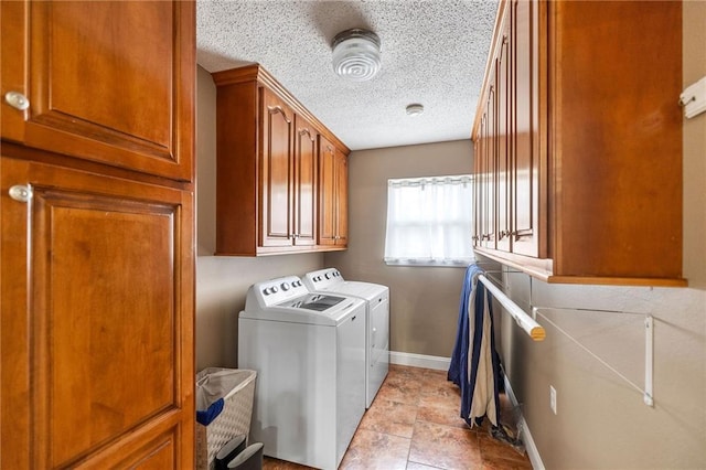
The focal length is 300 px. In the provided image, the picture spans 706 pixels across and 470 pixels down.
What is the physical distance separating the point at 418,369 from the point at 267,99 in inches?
114

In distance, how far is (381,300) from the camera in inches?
113

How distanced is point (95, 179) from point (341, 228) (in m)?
2.63

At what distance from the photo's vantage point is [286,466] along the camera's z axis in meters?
1.90

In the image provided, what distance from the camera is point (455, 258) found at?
315cm

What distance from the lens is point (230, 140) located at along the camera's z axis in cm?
192

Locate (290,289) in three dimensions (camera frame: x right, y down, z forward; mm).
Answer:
(-483, 423, 2363)

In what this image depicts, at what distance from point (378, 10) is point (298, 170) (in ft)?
3.98

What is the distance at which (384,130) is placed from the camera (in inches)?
113

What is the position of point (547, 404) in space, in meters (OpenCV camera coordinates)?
(1.09, 0.95, 1.71)

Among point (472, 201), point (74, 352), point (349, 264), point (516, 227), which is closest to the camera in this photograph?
point (74, 352)

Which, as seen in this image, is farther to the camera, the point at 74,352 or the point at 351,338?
the point at 351,338

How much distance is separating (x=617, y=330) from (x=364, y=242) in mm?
2579

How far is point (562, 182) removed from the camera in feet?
2.53

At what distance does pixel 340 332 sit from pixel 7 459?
4.79ft

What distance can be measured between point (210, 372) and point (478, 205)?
221 centimetres

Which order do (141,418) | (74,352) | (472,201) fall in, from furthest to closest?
(472,201)
(141,418)
(74,352)

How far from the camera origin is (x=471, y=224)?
9.88ft

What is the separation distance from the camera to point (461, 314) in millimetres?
2492

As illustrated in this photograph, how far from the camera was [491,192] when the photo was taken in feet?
5.67

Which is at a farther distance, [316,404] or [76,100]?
[316,404]

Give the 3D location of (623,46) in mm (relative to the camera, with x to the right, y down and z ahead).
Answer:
(660, -458, 743)

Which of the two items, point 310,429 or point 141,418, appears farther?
point 310,429
